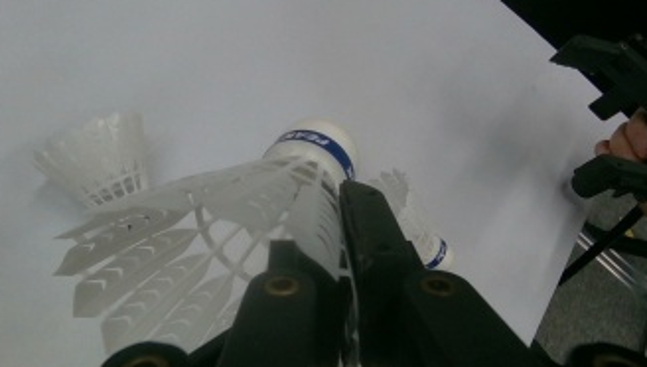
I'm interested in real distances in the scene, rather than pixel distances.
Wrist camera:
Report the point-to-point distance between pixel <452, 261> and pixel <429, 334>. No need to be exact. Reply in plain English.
The vector from pixel <452, 261> to pixel <429, 334> has a length of 29cm.
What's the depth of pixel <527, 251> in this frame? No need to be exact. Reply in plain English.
The estimated depth of pixel <527, 251> from the camera is 37cm.
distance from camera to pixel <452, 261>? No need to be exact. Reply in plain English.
The camera is separated from pixel <452, 261> by 34cm.
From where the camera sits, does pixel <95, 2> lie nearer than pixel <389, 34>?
Yes.
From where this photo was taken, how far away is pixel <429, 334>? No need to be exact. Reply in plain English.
The picture puts pixel <429, 334> at a depth of 6cm.
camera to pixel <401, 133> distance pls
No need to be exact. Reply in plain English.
By my estimate, pixel <401, 133> is 37cm from the camera.
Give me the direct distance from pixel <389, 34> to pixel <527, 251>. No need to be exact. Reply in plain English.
distance from pixel <389, 34> to pixel <527, 251> is roughly 23cm
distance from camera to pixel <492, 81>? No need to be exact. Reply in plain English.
By my estimate, pixel <492, 81> is 44cm from the camera.
